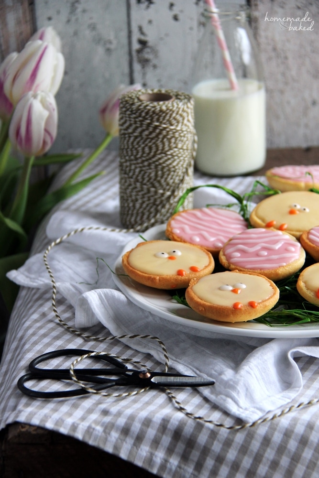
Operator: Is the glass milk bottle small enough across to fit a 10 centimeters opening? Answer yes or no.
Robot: yes
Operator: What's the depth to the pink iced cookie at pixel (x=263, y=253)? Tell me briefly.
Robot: Around 60.4 centimeters.
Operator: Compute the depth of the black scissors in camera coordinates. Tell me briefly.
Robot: 54.2 centimeters from the camera.
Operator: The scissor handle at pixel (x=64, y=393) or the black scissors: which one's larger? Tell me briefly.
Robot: The black scissors is bigger.
